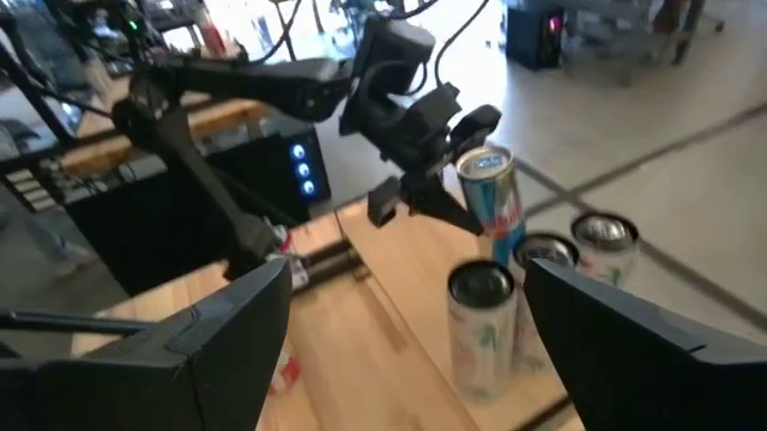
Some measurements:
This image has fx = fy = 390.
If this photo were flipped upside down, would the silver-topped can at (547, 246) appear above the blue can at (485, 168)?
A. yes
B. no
A.
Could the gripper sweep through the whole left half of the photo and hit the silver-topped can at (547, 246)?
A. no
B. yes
A.
